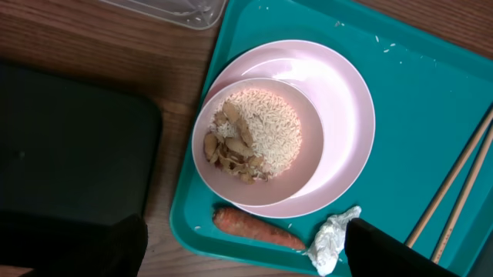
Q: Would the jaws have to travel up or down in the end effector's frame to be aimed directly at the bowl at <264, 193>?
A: down
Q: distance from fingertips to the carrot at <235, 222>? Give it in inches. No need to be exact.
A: 7 in
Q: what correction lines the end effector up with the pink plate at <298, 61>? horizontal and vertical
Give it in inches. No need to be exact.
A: 2 in to the right and 1 in up
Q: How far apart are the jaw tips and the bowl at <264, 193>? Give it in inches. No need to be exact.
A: 6 in
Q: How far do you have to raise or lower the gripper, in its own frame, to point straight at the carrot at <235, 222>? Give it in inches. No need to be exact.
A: 5 in down
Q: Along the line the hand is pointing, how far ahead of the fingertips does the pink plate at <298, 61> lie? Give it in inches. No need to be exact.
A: 8 in
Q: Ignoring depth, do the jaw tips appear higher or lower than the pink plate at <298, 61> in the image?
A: lower
